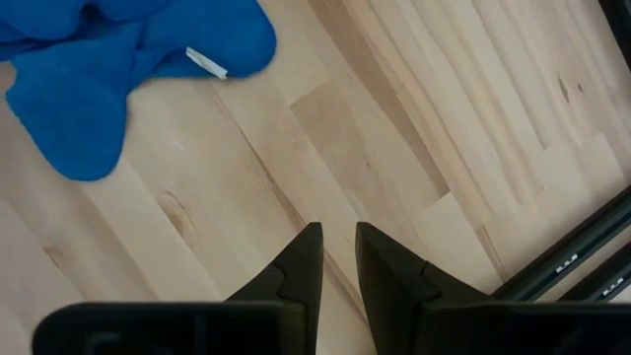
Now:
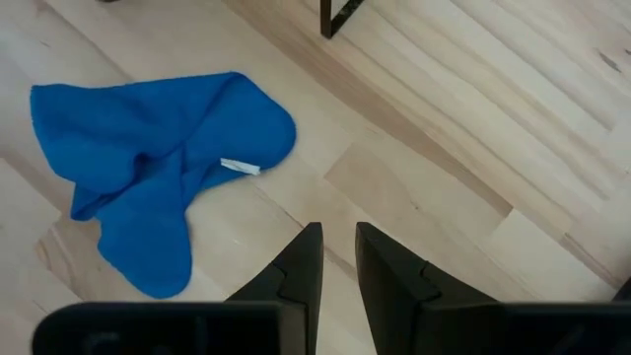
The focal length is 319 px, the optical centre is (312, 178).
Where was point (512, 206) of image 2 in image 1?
[449, 189]
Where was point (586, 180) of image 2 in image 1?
[512, 185]
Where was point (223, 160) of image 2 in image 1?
[189, 50]
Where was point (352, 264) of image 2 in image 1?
[291, 200]
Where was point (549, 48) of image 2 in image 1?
[524, 59]
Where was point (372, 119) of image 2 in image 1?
[353, 65]
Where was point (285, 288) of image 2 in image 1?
on the gripper
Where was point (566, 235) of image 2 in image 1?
[482, 226]
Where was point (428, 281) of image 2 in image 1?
on the gripper
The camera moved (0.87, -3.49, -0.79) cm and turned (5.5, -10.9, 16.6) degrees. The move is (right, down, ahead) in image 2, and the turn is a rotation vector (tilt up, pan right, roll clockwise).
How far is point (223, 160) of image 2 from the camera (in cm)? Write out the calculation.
In image 1: (189, 50)
Lens distortion: small
With the camera's turn undone = (189, 50) rotated by (-5.5, 10.9, -16.6) degrees = (232, 119)
Shift in y = 119 - 160 = -41 px
Pixels from centre = 119 - 178 = -59 px
Depth = (focal length · move down - pixels from centre · move ahead) / shift = (319 · (-3.49) - (-59) · (-0.79)) / (-41) = (-1113.31 - 46.61) / (-41) = -1159.92 / (-41) = 28.3 cm
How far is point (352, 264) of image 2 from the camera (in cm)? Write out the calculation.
In image 1: (291, 200)
Lens distortion: small
With the camera's turn undone = (291, 200) rotated by (-5.5, 10.9, -16.6) degrees = (363, 227)
Shift in y = 227 - 264 = -37 px
Pixels from centre = 227 - 178 = 49 px
Depth = (focal length · move down - pixels from centre · move ahead) / shift = (319 · (-3.49) - 49 · (-0.79)) / (-37) = (-1113.31 - (-38.71)) / (-37) = -1074.6 / (-37) = 29.0 cm
